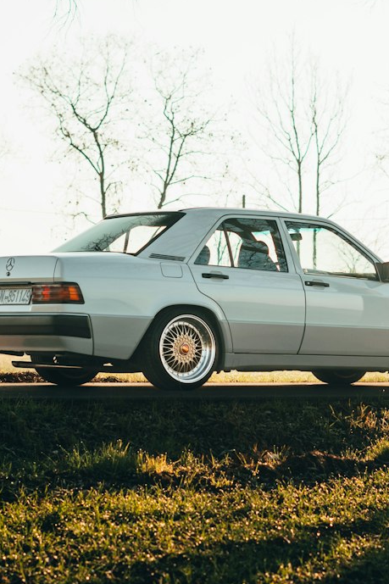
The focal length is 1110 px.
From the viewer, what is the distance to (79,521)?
6311 mm

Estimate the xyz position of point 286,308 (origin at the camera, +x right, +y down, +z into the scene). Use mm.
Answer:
(849, 150, 10301)

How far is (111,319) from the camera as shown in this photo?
9.16 m

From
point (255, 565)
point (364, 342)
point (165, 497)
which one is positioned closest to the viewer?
point (255, 565)

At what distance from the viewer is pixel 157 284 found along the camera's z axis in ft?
30.9

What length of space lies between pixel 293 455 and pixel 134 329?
1.95 meters

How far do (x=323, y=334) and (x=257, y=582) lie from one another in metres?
5.39

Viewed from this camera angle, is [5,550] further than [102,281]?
No

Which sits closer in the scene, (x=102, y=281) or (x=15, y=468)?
(x=15, y=468)

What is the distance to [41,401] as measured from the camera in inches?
365

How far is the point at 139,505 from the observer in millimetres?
6608

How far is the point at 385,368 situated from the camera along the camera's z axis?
37.2ft

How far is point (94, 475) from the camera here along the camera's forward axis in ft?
23.9

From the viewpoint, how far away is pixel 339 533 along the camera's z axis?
632 centimetres

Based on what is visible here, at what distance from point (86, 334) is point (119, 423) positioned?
910mm

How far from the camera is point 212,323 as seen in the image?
32.5 ft

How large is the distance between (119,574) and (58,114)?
3405 centimetres

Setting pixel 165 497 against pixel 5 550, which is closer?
pixel 5 550

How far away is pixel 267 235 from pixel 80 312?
7.76 ft

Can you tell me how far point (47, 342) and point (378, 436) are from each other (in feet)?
9.18

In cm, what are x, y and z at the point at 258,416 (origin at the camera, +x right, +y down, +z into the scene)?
(52, 102, 908)

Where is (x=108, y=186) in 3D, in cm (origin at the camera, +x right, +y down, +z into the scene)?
(-291, -355, 3778)

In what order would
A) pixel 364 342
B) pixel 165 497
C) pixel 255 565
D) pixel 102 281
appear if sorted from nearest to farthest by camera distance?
pixel 255 565 < pixel 165 497 < pixel 102 281 < pixel 364 342
